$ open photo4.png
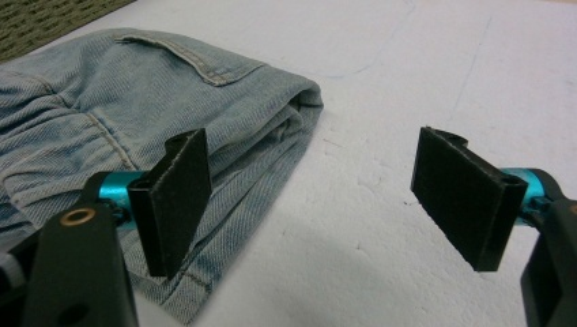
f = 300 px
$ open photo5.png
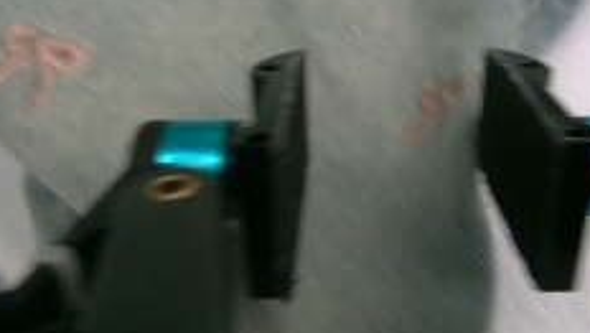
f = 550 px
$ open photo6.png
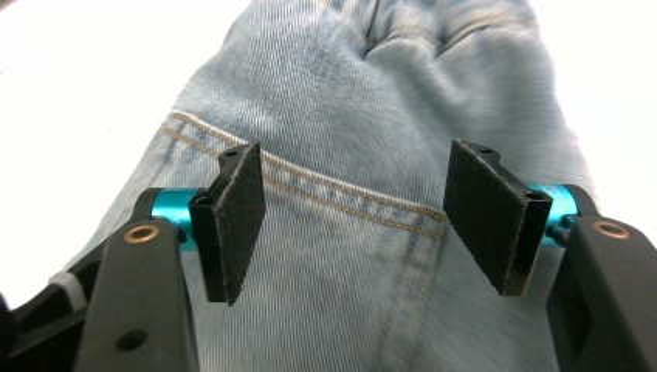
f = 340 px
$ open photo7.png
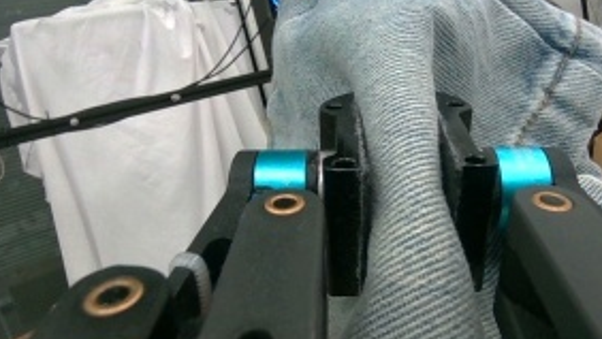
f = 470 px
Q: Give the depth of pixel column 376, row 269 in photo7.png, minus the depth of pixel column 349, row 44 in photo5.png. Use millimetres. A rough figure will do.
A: -46 mm.
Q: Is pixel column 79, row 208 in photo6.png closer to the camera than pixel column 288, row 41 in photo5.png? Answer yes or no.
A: No.
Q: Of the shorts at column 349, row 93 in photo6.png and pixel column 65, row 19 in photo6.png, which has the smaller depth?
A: The shorts at column 349, row 93 in photo6.png.
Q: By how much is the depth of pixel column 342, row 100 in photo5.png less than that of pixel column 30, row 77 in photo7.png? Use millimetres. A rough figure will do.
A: 1607 mm.
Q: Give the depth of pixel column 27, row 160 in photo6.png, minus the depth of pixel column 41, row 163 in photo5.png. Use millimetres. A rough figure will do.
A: 70 mm.
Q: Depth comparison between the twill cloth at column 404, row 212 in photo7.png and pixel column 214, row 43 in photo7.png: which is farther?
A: Pixel column 214, row 43 in photo7.png.
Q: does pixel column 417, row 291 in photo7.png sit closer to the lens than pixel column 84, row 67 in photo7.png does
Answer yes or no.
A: Yes.
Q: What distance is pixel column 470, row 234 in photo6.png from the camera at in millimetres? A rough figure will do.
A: 85 mm.
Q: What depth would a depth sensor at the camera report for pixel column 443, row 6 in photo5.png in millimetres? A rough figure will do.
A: 137 mm.
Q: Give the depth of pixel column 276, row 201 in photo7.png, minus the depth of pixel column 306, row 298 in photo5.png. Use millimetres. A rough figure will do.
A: -36 mm.
